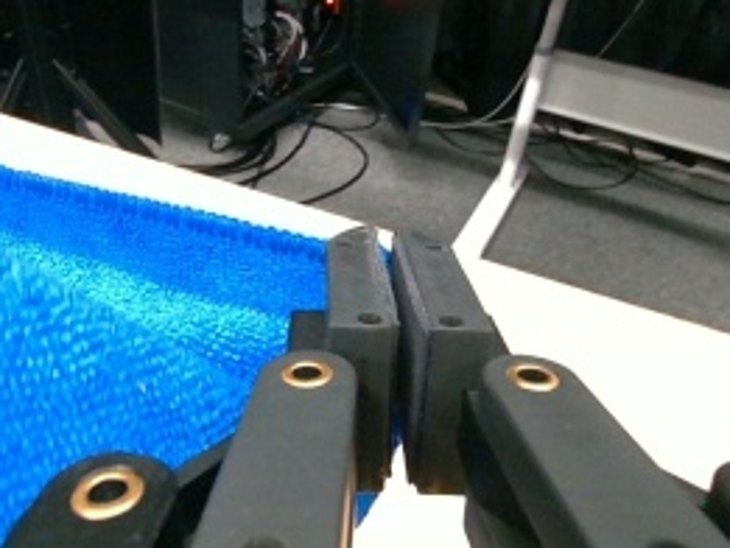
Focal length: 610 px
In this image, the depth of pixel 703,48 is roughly 158 centimetres.
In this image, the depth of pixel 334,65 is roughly 188 centimetres.
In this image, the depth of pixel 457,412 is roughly 8 centimetres.
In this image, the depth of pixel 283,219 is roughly 39 centimetres.
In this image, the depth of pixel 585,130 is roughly 183 centimetres.
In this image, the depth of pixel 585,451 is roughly 6 centimetres.
